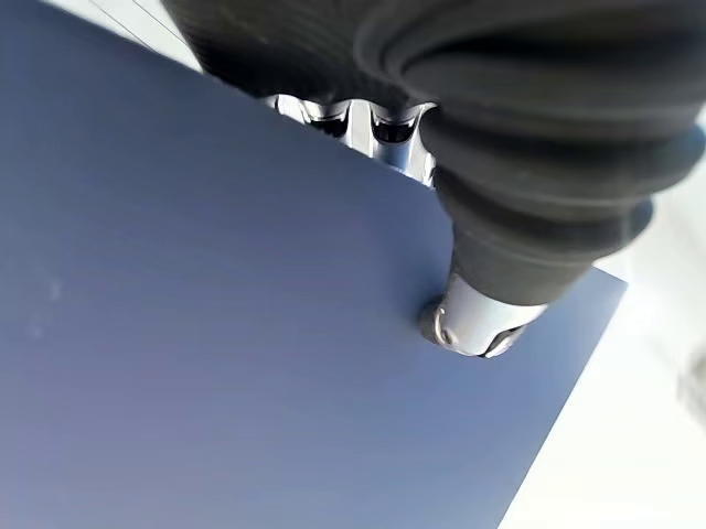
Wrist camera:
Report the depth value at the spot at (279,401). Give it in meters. 0.128 meters
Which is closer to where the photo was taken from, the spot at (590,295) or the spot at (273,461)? the spot at (273,461)
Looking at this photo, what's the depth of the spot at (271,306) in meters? 0.112 meters
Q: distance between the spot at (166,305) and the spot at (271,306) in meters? 0.030 meters
